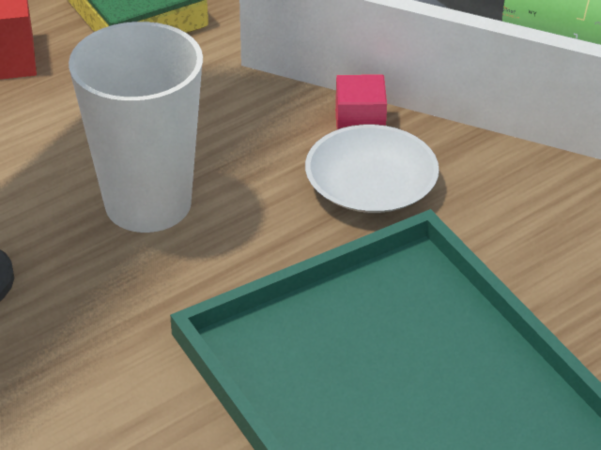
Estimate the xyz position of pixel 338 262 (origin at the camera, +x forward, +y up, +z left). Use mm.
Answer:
(810, -21, -21)

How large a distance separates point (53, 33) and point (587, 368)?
454 millimetres

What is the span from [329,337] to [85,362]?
0.430ft

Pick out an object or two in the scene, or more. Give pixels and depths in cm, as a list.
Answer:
- cube [361,100]: 88.8 cm

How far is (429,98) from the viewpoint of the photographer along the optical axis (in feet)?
3.016

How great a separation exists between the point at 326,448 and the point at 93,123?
0.221m

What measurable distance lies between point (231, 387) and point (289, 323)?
0.065m

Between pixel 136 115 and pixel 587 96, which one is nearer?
pixel 136 115

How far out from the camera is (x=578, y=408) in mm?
742

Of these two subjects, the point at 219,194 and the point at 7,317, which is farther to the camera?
the point at 219,194

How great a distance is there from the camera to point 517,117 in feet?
2.955

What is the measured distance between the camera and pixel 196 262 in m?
0.824

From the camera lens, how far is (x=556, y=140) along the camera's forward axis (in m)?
0.900

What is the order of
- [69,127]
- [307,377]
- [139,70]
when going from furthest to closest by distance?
[69,127] → [139,70] → [307,377]

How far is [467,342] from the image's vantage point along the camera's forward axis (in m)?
0.776

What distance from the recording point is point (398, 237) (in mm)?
825

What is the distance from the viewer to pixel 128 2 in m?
0.969

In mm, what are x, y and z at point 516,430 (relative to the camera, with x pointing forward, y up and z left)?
(731, -105, -110)
